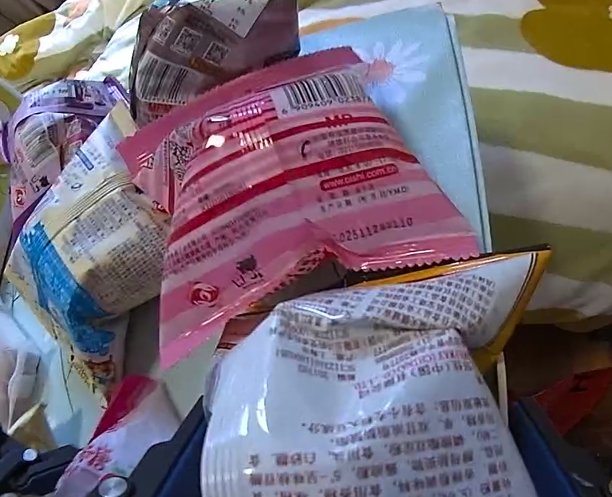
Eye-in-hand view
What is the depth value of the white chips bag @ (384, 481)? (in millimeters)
About 67 millimeters from the camera.
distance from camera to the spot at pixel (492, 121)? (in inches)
Roughly 15.6 inches from the viewpoint.
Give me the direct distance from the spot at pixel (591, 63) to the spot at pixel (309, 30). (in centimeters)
Straight line: 40.6 centimeters.
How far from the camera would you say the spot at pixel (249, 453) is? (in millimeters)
74 millimeters from the camera.
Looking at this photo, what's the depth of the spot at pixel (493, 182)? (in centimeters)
Around 40.2 centimeters.
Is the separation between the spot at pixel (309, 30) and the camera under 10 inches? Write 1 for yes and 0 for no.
0
